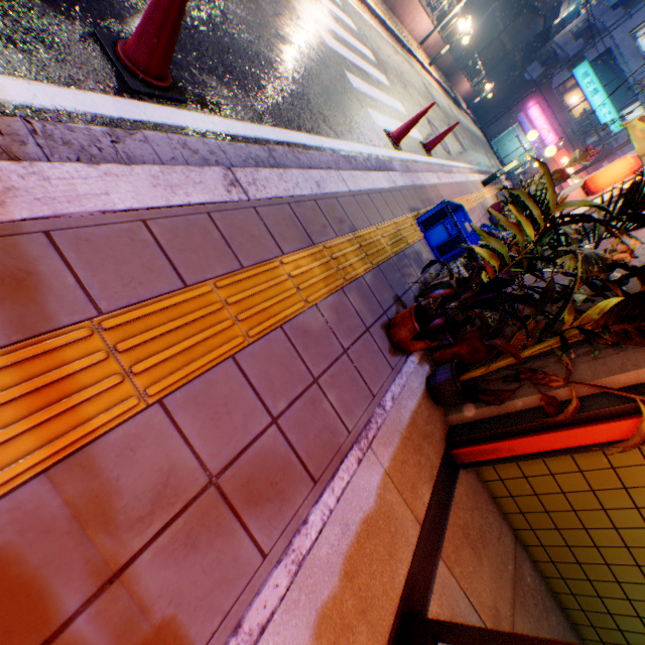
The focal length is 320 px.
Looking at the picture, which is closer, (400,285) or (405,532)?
(405,532)

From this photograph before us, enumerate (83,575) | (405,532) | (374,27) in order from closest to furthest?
(83,575) < (405,532) < (374,27)

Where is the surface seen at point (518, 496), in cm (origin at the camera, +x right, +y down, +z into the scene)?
(144, 127, 236)

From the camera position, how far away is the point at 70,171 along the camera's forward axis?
1205 millimetres

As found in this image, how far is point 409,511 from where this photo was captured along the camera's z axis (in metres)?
1.75

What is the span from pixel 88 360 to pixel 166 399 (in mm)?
266

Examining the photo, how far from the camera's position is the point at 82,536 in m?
0.83

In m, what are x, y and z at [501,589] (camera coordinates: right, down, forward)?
(1.14, 1.70, 2.05)

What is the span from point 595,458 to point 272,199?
8.50 ft

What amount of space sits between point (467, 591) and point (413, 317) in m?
1.60

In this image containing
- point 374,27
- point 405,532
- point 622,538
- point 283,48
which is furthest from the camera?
point 374,27

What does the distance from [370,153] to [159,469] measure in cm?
473

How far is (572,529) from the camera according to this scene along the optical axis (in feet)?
7.38

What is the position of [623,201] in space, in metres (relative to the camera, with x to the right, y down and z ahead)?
(2.00, -0.81, 2.14)

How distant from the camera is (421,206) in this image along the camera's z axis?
14.9ft

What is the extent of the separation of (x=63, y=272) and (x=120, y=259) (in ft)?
0.62

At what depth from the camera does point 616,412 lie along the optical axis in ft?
5.65

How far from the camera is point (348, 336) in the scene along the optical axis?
2018mm

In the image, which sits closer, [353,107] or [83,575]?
[83,575]

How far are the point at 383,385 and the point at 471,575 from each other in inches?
47.3

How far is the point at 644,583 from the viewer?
2.13m

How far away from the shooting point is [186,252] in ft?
4.67
